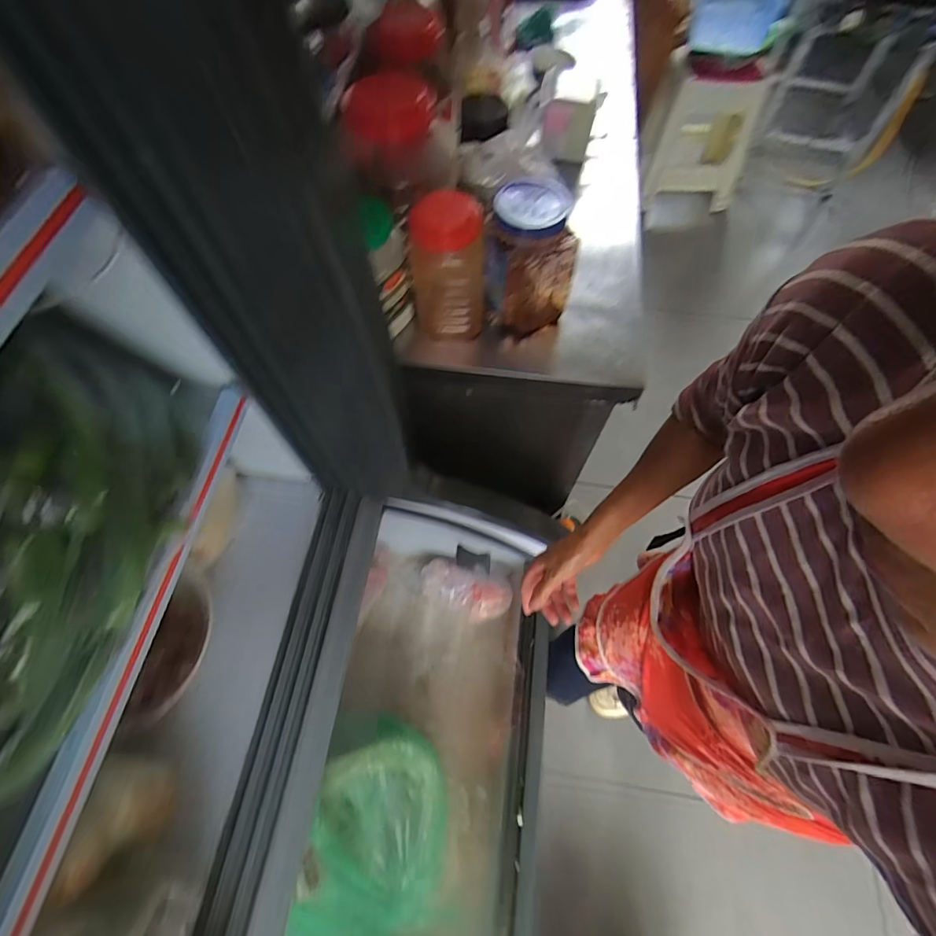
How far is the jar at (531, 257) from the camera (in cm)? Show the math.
Edges: (535, 177), (528, 336)
Real size: about 23.9 cm
Size in pixels = sqrt((535 - 528)^2 + (336 - 177)^2) = 159 px
Focal length: about 460 px
Distance = focal length * real size / size in pixels = 460 * 23.9 / 159 = 69.1 cm
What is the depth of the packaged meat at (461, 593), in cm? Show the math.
Edges: (421, 574), (511, 604)
Real size: about 18.2 cm
Size in pixels = sqrt((511 - 421)^2 + (604 - 574)^2) = 95 px
Distance = focal length * real size / size in pixels = 460 * 18.2 / 95 = 88.1 cm
